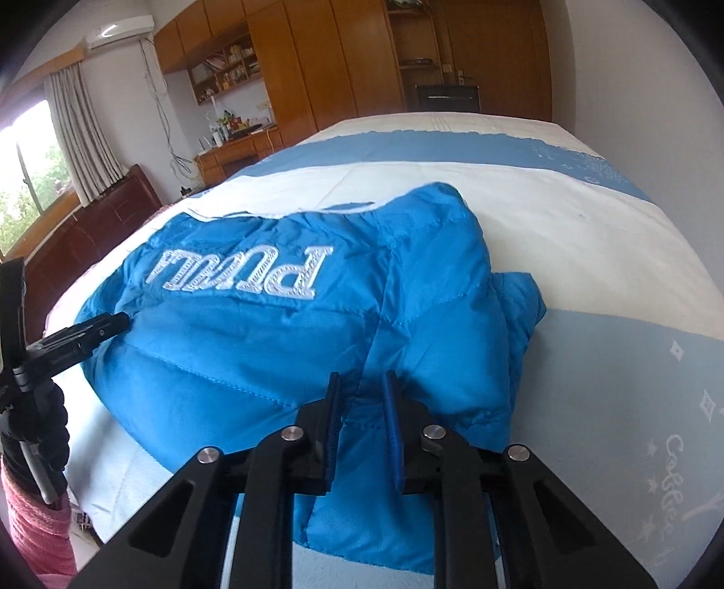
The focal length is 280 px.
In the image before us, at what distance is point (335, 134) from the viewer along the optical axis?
820 mm

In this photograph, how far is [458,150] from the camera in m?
0.482

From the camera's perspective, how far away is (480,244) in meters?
0.152

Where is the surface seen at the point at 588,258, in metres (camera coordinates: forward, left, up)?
(0.212, -0.230, 0.050)

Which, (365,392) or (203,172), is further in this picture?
(203,172)

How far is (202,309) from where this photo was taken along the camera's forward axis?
18.3cm

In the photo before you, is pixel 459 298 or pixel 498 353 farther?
pixel 459 298

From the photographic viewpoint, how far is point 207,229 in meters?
0.278

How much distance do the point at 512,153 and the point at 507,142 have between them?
0.100 m

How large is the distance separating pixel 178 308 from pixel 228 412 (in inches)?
4.65

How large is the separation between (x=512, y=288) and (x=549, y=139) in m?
0.770

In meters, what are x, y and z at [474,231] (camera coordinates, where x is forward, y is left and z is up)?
(0.159, -0.070, 0.047)

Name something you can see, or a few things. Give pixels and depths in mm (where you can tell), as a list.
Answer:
- wall air conditioner (120, 30)
- pink sleeve (40, 520)
- curtained window (32, 167)
- cluttered wooden desk (235, 145): 2205 mm

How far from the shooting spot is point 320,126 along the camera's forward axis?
1.950m

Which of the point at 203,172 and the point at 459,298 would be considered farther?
the point at 203,172

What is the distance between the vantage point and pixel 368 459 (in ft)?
0.330

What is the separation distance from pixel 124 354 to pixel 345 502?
0.674ft

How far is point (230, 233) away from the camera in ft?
0.864
